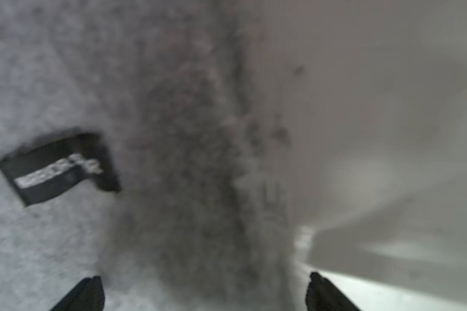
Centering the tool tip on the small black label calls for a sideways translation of 2.3 inches left.
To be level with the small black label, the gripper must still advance 0.6 inches.
